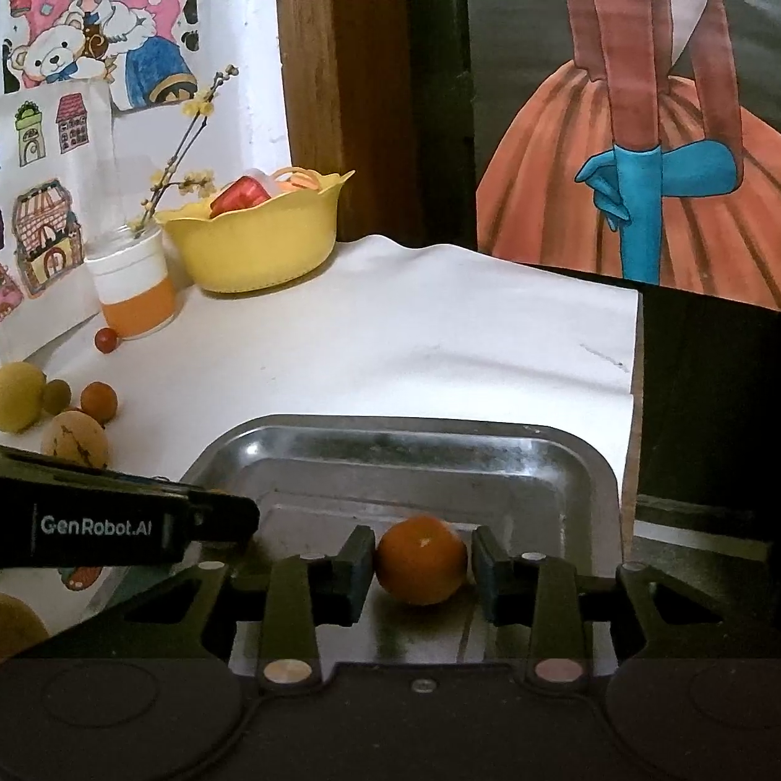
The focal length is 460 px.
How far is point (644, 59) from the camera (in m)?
0.445
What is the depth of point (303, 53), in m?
0.418
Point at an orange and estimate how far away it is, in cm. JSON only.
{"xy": [420, 559], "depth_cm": 13.6}
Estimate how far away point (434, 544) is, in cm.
13.9
